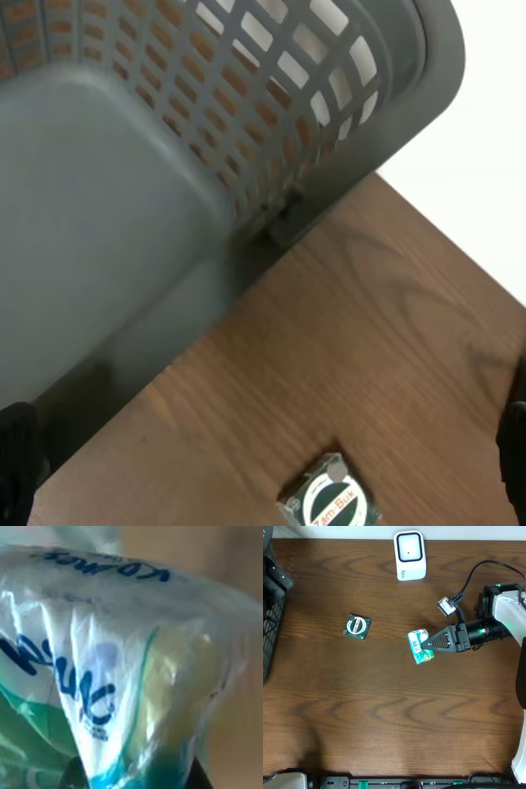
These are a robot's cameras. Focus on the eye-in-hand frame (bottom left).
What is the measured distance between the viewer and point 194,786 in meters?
0.080

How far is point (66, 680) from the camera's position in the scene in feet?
0.282

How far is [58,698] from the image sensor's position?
0.315 ft

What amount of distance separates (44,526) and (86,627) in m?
0.989

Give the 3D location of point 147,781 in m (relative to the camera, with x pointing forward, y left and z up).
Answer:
(0.078, -0.002, -0.017)

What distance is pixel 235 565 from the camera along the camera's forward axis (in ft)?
1.454

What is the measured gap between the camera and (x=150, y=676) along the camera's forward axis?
0.078m

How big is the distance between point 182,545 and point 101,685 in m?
0.494

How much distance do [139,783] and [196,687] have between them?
0.051 ft

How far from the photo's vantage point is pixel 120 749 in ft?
0.261

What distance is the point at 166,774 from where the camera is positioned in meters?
0.078

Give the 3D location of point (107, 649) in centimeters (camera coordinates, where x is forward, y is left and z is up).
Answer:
(8.1, 0.4, 0.1)

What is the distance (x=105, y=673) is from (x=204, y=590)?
0.025 metres

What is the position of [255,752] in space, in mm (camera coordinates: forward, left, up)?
(364, -80, -61)

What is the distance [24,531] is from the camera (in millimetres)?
1032

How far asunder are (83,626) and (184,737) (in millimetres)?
23

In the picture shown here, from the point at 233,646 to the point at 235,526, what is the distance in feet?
1.300

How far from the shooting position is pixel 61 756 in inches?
4.00
